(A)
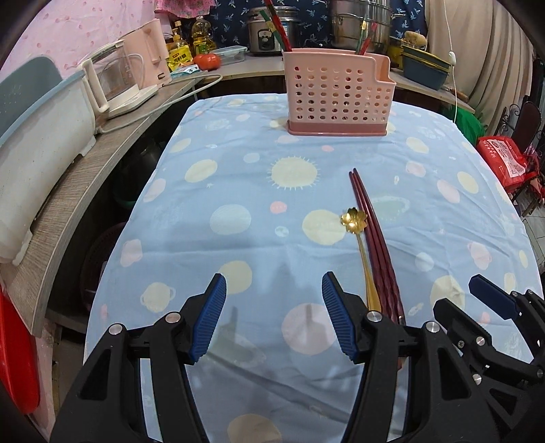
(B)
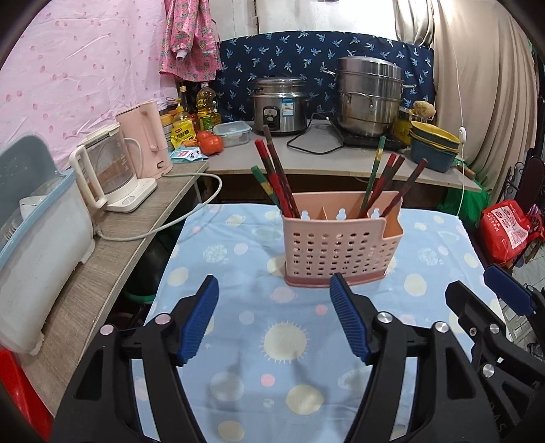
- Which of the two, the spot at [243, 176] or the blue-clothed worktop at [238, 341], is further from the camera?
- the spot at [243, 176]
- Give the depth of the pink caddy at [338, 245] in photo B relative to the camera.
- approx. 10.9 inches
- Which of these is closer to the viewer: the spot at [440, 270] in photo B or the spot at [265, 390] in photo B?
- the spot at [265, 390] in photo B
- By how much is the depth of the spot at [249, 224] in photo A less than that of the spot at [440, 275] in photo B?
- 3.1 inches
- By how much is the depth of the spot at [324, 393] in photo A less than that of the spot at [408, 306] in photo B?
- 6.2 inches
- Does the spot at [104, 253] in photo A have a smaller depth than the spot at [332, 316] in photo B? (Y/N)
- N
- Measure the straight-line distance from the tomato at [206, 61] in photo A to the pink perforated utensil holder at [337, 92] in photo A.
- approx. 25.1 inches
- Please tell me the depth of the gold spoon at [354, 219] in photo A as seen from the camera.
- approx. 8.5 inches
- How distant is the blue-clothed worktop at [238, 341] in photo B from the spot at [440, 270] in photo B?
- approx. 15.9 inches
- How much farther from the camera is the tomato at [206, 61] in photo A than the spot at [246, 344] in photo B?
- 13.2 inches
